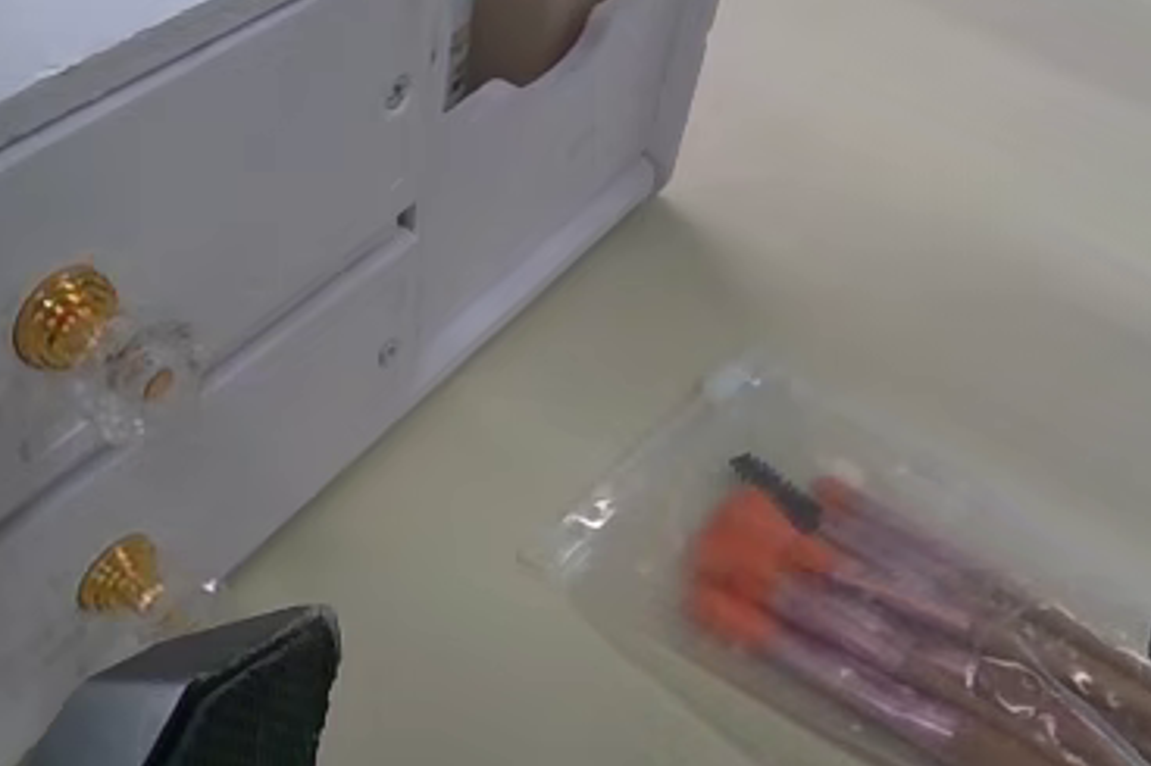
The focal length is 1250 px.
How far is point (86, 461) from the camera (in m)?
0.16
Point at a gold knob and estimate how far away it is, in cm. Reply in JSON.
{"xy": [64, 317], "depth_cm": 14.4}
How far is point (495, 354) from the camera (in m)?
0.29
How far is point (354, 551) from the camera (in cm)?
24.9
